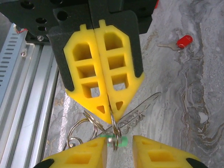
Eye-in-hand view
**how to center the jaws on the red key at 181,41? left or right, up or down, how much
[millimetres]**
148 mm right / 29 mm up

